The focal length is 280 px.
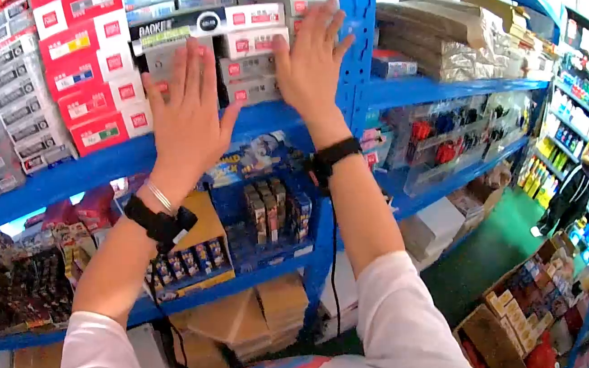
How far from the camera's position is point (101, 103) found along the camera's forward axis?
27.4 centimetres

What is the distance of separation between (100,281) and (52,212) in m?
0.435

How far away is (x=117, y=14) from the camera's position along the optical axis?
0.229 m

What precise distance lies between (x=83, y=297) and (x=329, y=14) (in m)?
0.483

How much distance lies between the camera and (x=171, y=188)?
312 millimetres

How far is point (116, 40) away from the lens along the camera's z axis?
0.804 feet

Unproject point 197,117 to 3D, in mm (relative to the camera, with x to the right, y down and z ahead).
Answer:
(-111, -78, 304)

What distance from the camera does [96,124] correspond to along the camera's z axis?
0.919 feet

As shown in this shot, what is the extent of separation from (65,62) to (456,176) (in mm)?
1285

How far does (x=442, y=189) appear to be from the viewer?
103.0 centimetres

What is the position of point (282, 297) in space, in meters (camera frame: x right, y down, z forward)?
(-0.035, 0.380, 0.884)

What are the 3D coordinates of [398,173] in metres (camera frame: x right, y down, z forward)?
(0.383, -0.041, 0.977)

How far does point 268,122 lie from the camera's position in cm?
72.1

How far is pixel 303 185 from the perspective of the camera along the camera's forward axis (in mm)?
695

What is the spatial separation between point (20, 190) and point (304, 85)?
431mm

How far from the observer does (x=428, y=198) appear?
3.233 feet
